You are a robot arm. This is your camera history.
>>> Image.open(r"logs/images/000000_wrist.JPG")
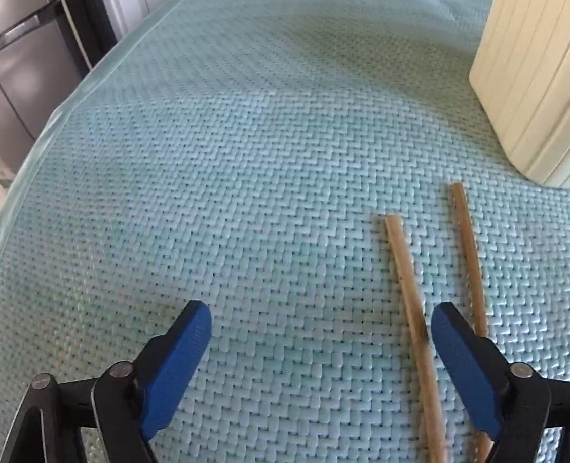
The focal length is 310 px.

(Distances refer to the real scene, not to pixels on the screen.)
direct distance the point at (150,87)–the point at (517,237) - 27 cm
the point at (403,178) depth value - 15 cm
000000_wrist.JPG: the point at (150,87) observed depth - 22 cm
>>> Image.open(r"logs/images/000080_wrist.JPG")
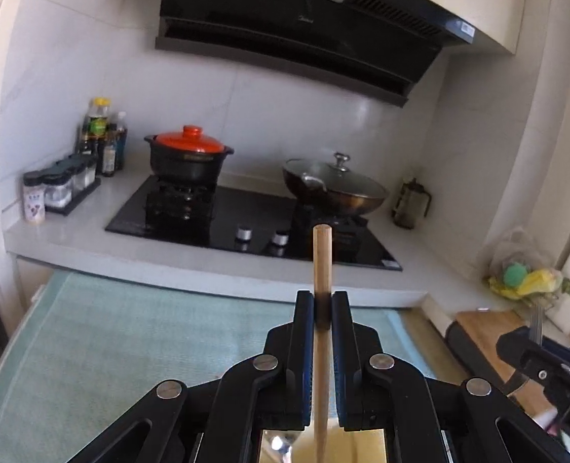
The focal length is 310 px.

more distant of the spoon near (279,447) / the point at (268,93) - The point at (268,93)
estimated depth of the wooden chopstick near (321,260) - 13 cm
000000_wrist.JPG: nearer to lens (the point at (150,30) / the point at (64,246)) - The point at (64,246)
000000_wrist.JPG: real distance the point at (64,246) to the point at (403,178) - 19 cm
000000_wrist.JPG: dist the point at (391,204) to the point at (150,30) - 34 cm
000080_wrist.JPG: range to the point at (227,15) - 74 cm
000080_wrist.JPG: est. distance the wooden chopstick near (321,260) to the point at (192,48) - 96 cm
